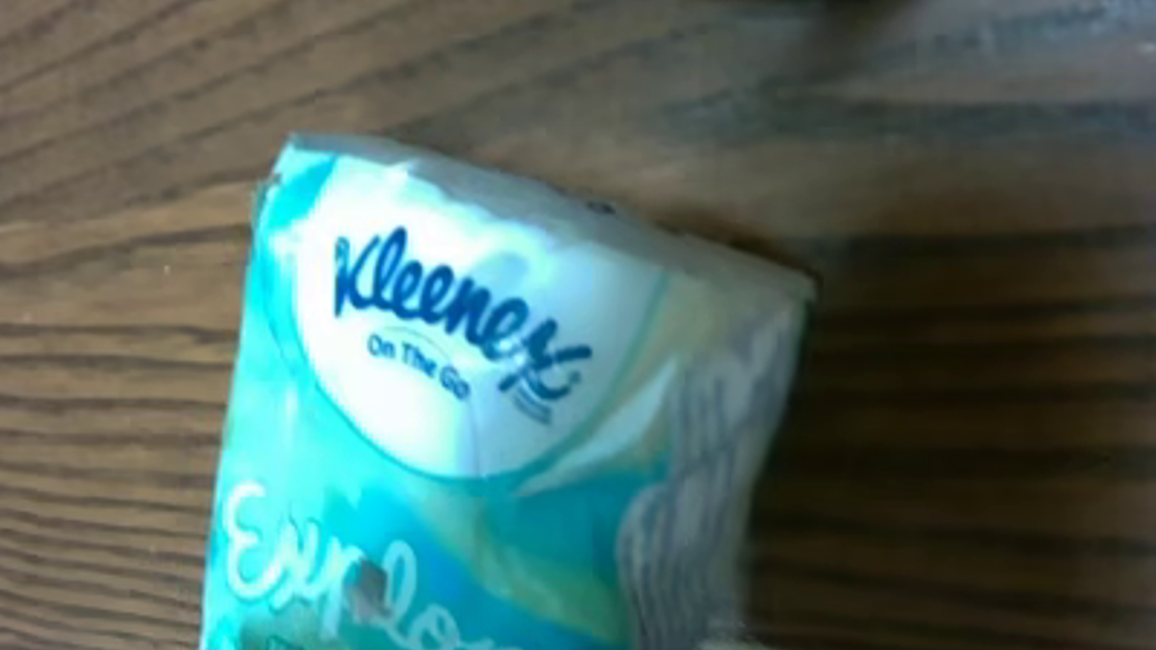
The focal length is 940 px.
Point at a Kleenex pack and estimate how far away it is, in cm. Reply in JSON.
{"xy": [515, 356], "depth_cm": 8.1}
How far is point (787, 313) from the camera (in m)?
0.092
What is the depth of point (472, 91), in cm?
11.5
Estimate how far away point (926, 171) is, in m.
0.095
